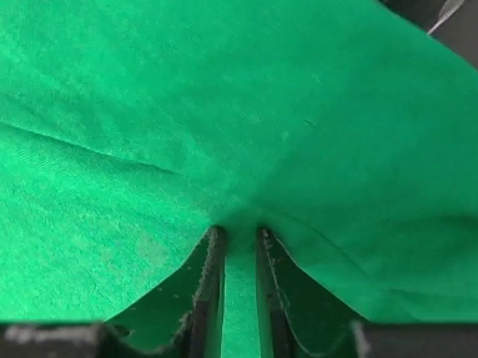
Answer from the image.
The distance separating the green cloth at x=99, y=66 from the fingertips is 6 centimeters.
